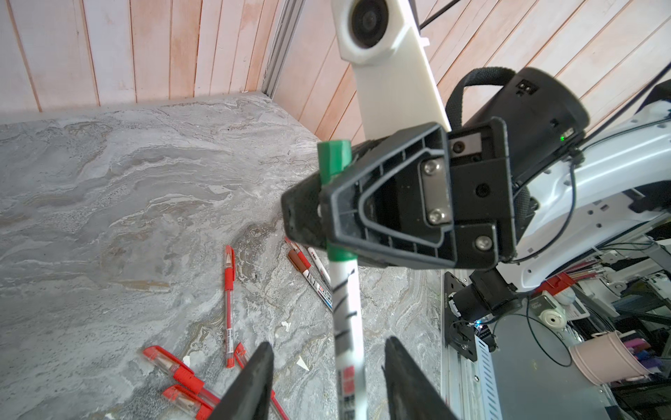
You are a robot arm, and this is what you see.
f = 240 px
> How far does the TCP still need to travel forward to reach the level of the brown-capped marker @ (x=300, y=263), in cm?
To be level with the brown-capped marker @ (x=300, y=263), the gripper must still advance 24.4 centimetres.
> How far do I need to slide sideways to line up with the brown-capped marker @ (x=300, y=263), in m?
Centering the tool tip on the brown-capped marker @ (x=300, y=263) calls for a sideways translation of 0.048 metres to the left.
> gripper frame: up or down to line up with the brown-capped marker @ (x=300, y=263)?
In the tool frame, the vertical direction toward the brown-capped marker @ (x=300, y=263) is down.
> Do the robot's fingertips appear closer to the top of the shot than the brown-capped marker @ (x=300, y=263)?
No.
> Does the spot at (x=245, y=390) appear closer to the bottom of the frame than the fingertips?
Yes.
